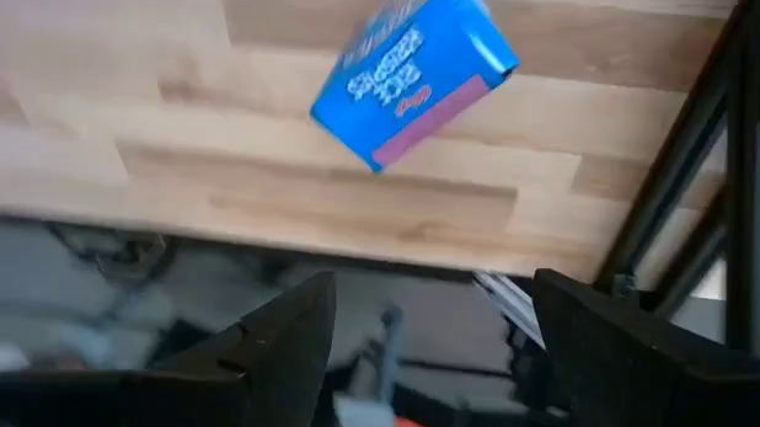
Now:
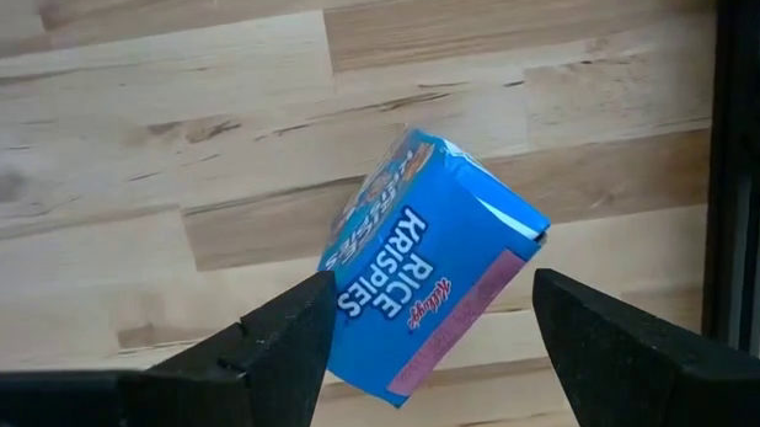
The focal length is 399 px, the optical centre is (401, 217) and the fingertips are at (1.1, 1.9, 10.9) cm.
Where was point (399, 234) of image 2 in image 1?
[401, 44]
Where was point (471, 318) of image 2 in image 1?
[440, 121]
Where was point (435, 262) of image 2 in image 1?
[423, 72]
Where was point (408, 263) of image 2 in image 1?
[403, 69]
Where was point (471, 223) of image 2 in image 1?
[457, 49]
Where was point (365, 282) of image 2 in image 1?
[370, 76]
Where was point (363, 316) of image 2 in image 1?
[363, 100]
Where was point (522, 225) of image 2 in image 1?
[494, 60]
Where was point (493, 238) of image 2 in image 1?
[470, 65]
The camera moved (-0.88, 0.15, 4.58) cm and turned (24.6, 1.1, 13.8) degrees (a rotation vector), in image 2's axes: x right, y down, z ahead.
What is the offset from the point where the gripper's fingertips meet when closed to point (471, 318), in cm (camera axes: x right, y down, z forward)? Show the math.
In image 1: (440, 121)
Lens distortion: small
With the camera's turn undone = (440, 121) rotated by (-24.6, -1.1, -13.8) degrees = (429, 288)
Disparity in x = 429 - 471 = -42 px
Pixels from centre = 429 - 401 = 28 px
Depth = (focal length * move right - pixels from centre * move ahead) / disparity = (399 * (-0.88) - 28 * 4.58) / (-42) = (-351.12 - 128.24) / (-42) = -479.36 / (-42) = 11.4 cm
Right of the camera = (x - centre x) * depth / focal length = (471 - 401) * 11.4 / 399 = 2.0 cm
Down from the camera = (y - centre y) * depth / focal length = (318 - 217) * 11.4 / 399 = 2.9 cm
Offset = (right, down, depth) - fingertips = (2.0, 2.9, 11.4) - (1.1, 1.9, 10.9) = (0.9, 1.0, 0.5) cm
Would the fingertips close on that exact spot? maybe
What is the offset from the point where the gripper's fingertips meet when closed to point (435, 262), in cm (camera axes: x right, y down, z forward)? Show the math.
In image 1: (423, 72)
Lens distortion: small
With the camera's turn undone = (423, 72) rotated by (-24.6, -1.1, -13.8) degrees = (401, 248)
Disparity in x = 401 - 435 = -34 px
Pixels from centre = 401 - 401 = 0 px
Depth = (focal length * move right - pixels from centre * move ahead) / disparity = (399 * (-0.88) - 0 * 4.58) / (-34) = (-351.12 - 0) / (-34) = -351.12 / (-34) = 10.3 cm
Right of the camera = (x - centre x) * depth / focal length = (435 - 401) * 10.3 / 399 = 0.9 cm
Down from the camera = (y - centre y) * depth / focal length = (262 - 217) * 10.3 / 399 = 1.2 cm
Offset = (right, down, depth) - fingertips = (0.9, 1.2, 10.3) - (1.1, 1.9, 10.9) = (-0.2, -0.7, -0.6) cm
Would the fingertips close on that exact spot? yes
